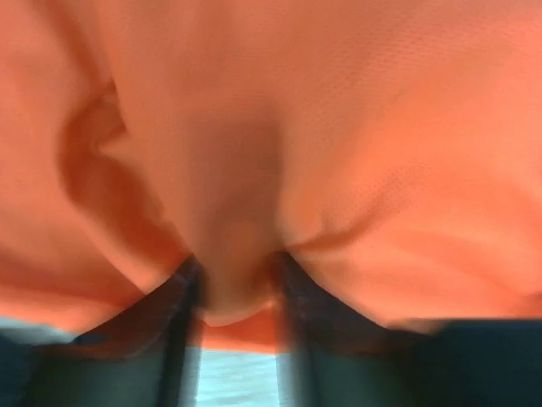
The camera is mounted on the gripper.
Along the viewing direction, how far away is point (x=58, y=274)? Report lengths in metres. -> 0.175 m.
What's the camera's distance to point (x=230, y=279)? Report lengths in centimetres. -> Depth: 16.1 cm.
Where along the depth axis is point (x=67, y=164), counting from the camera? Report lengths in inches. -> Estimated at 6.0 in.
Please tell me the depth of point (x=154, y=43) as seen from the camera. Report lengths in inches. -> The depth is 5.2 in.
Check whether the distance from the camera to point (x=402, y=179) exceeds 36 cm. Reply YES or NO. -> NO
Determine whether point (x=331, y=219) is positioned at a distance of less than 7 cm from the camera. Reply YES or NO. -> NO
